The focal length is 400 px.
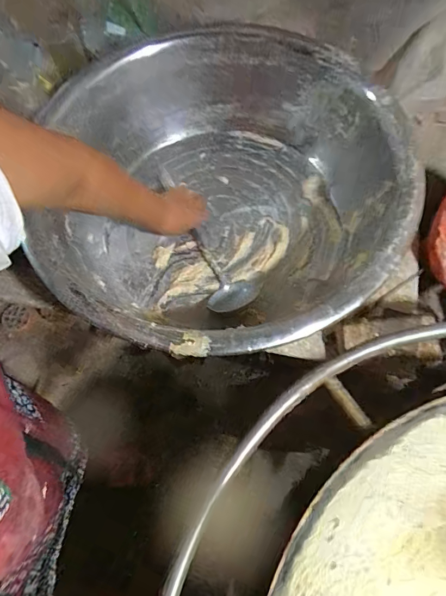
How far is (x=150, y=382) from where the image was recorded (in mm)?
1359

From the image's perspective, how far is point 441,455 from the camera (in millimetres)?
410

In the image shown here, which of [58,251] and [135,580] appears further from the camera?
[135,580]

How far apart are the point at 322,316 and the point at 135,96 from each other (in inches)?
22.52

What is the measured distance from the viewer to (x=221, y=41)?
2.456ft

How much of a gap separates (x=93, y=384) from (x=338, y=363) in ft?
3.494

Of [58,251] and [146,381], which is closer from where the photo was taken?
[58,251]

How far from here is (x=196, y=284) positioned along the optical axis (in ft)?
2.362

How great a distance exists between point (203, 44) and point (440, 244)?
1.858ft

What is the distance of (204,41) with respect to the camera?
2.451 feet

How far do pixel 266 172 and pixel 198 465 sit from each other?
0.917 metres

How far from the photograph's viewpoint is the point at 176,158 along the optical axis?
2.814 ft

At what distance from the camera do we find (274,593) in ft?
1.198

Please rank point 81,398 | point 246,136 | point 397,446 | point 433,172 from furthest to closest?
point 81,398, point 433,172, point 246,136, point 397,446

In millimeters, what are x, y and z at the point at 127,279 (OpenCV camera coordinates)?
(-176, -35, 730)

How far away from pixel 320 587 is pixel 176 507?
957 mm

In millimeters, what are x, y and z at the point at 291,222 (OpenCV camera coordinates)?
(132, -146, 766)

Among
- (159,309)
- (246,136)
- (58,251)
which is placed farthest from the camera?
(246,136)

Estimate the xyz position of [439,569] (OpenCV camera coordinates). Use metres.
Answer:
(0.200, 0.251, 0.367)

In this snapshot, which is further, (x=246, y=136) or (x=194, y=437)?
(x=194, y=437)

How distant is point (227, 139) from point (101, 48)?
1.050 ft

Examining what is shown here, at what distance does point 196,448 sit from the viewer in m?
1.282

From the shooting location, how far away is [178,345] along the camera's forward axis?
1.611ft
